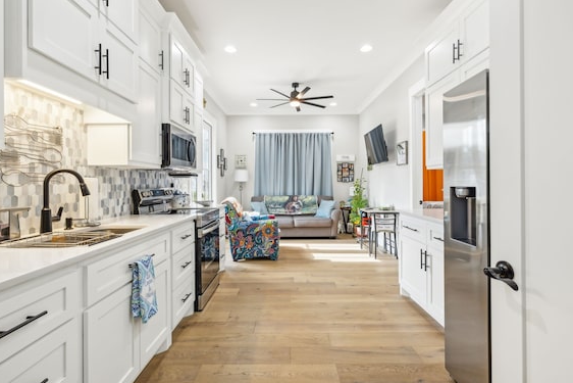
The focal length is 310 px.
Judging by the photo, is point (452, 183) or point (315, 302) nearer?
point (452, 183)

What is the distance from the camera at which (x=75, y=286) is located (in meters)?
1.22

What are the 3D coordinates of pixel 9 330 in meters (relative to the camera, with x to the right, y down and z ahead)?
(-0.81, 0.41, 0.93)

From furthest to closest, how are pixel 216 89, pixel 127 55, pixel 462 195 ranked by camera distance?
pixel 216 89 → pixel 127 55 → pixel 462 195

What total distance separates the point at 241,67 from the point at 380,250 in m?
3.76

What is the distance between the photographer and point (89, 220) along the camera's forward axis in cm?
207

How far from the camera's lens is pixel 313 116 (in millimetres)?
7571

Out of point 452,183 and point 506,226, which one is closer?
point 506,226

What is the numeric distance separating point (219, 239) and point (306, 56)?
8.78 ft

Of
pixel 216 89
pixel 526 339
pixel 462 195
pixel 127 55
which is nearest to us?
pixel 526 339

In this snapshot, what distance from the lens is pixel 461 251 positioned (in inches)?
66.9

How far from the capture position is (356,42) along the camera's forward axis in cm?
378

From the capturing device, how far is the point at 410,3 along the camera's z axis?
2951 mm

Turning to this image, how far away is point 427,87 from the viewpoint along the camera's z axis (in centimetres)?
291

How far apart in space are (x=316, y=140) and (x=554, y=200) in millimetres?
6776

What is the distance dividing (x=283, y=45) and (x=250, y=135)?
3.84 meters

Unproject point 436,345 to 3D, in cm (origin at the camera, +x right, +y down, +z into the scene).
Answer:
(109, 111, 226)

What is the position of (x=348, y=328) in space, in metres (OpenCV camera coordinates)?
(0.50, 1.10, 2.53)

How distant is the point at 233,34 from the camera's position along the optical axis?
3545mm

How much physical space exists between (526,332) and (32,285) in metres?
1.57

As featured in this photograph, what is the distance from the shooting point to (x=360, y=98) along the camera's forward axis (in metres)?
6.35

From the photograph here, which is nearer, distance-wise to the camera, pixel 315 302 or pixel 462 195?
pixel 462 195

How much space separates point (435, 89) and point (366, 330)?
2.16m
